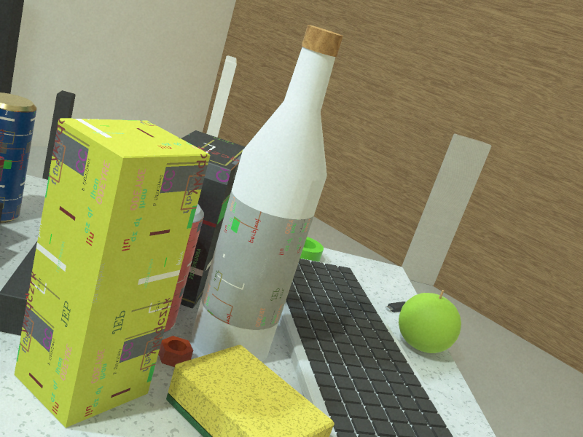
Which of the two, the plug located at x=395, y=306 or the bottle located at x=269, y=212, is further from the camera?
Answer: the plug
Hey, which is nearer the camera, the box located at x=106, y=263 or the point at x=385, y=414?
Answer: the box located at x=106, y=263
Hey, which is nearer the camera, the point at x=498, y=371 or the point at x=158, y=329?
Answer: the point at x=158, y=329
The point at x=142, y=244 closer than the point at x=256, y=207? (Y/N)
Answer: Y
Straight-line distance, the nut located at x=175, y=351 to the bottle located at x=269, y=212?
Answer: ~14.6 cm
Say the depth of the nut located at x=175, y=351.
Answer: ~54.4 cm
